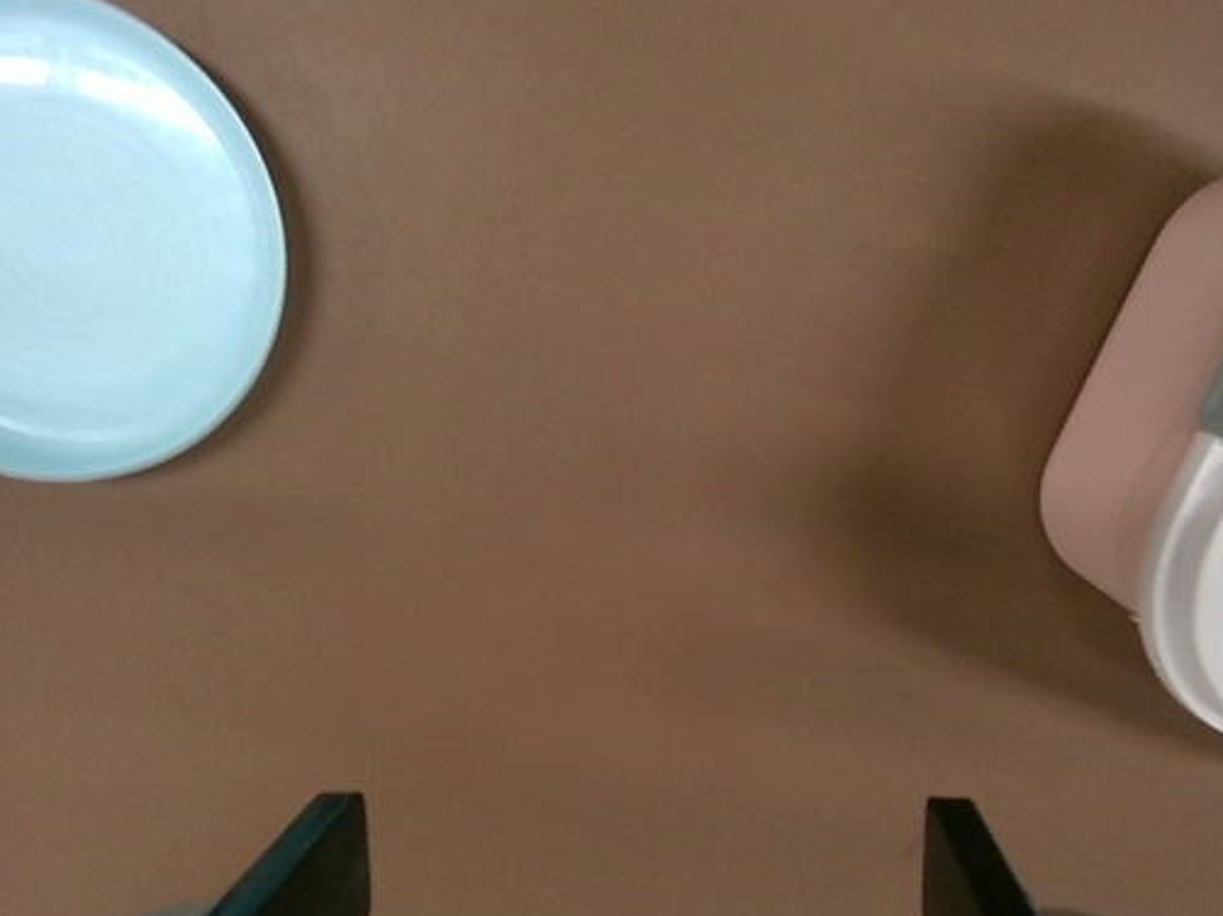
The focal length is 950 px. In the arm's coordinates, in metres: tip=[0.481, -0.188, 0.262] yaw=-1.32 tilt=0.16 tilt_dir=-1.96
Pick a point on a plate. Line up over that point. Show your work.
Plate: at (98, 208)
Going straight down, the gripper lands at: (606, 525)
Gap right in the picture ≈ -0.196 m
Gap up in the picture ≈ 0.140 m
Picture right, in the arm's axes = (cos(yaw), sin(yaw)) = (cos(-1.32), sin(-1.32)) = (0.248, -0.969)
Picture up, in the arm's axes = (-sin(yaw), cos(yaw)) = (0.969, 0.248)
Move = gap right × picture right + gap up × picture up = -0.196 × (0.248, -0.969) + 0.140 × (0.969, 0.248) = (0.087, 0.225) m
Goal = tip + move = (0.481, -0.188) + (0.087, 0.225) = (0.568, 0.037) m
Distance to move = √(0.087² + 0.225²) = 0.241 m
Lined up before moving (within 0.02 m)? 0.241 ≥ 0.02, so no
